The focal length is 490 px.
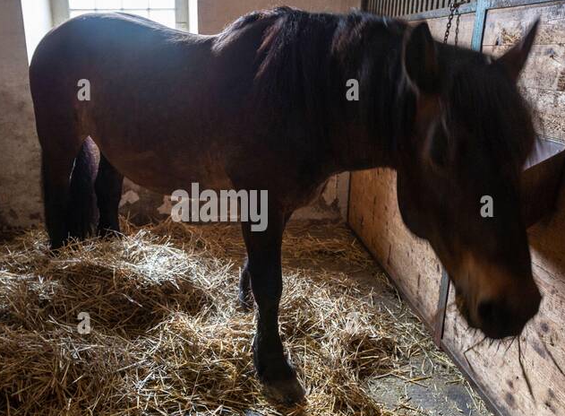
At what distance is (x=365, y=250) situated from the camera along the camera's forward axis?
397 cm

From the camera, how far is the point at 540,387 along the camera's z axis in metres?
1.90

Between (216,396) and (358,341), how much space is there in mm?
860

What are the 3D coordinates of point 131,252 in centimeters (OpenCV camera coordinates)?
(-102, 30, 316)

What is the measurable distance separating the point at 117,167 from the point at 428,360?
1951mm

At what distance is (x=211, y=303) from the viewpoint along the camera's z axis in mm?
2771

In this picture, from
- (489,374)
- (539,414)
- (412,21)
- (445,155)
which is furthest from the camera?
(412,21)

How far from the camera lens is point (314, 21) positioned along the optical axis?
1998mm

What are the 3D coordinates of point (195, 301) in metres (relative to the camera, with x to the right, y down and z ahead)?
(-0.51, 0.54, 2.75)

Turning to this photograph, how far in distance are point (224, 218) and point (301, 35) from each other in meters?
1.06

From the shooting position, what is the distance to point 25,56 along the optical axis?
152 inches

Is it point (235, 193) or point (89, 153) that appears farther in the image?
point (89, 153)

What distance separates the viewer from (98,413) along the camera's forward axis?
6.08 ft

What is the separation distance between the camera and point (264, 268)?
2117mm

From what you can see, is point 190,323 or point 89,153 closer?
point 190,323

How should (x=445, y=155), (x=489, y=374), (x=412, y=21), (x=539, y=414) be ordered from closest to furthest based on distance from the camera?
(x=445, y=155) < (x=539, y=414) < (x=489, y=374) < (x=412, y=21)

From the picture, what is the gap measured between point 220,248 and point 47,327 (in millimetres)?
1623

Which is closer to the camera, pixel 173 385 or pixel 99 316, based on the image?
pixel 173 385

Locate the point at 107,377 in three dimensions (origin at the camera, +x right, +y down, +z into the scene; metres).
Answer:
(-0.78, 0.74, 2.02)

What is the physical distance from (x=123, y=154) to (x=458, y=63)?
1715 millimetres

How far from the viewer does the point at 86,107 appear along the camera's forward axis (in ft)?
9.14

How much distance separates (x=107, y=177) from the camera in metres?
3.32

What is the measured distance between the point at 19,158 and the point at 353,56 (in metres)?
3.31
